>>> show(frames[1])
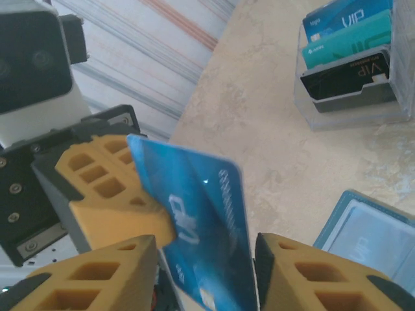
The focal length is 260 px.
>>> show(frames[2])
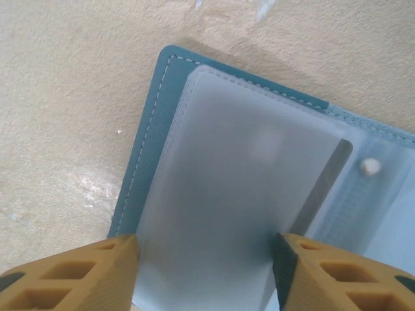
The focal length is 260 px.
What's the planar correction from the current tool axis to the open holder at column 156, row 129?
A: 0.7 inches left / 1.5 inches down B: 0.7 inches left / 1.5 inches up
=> B
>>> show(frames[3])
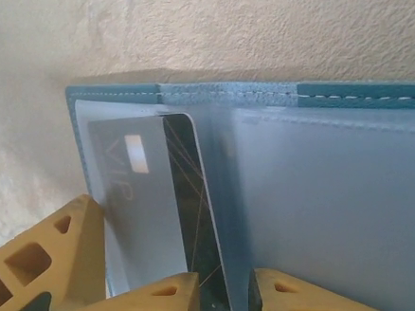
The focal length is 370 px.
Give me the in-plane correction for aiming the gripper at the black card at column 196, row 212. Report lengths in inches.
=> 0.3 inches left / 0.5 inches up.
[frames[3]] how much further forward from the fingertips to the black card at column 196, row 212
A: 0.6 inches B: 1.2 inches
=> A
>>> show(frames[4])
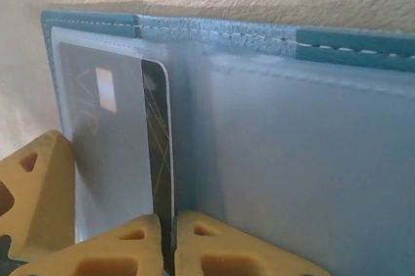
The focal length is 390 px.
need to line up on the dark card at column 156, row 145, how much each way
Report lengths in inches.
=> 0.1 inches left / 0.8 inches up.
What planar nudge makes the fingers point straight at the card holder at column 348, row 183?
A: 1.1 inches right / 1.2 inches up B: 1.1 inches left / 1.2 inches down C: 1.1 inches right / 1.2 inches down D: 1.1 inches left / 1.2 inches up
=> A
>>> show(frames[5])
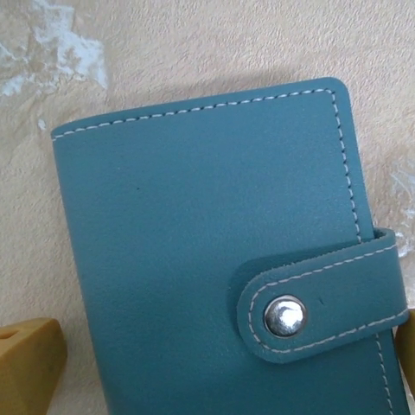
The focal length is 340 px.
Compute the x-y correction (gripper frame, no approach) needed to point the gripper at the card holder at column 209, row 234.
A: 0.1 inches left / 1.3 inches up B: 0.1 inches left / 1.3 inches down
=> A
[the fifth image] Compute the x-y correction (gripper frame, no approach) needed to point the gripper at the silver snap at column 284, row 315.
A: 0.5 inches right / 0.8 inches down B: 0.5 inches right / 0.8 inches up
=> B
